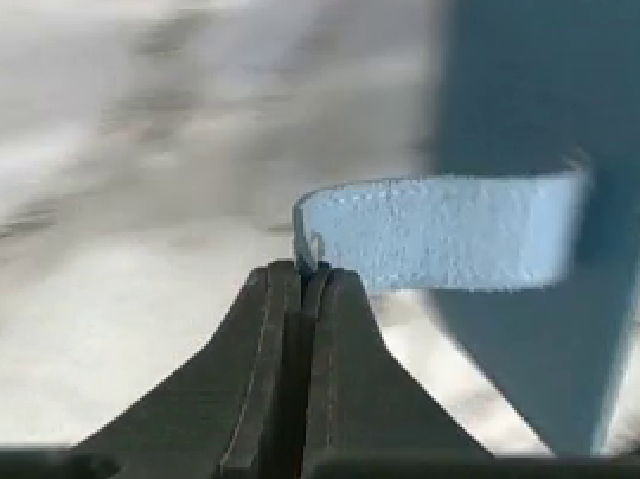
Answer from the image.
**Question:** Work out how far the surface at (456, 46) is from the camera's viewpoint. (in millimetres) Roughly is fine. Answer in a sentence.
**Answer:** The surface at (456, 46) has a depth from the camera of 214 mm.

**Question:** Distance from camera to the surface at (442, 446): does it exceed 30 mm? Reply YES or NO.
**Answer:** YES

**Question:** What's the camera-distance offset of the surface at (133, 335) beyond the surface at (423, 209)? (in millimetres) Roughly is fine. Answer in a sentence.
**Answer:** The distance from the camera to the surface at (133, 335) exceeds that to the surface at (423, 209) by 54 mm.

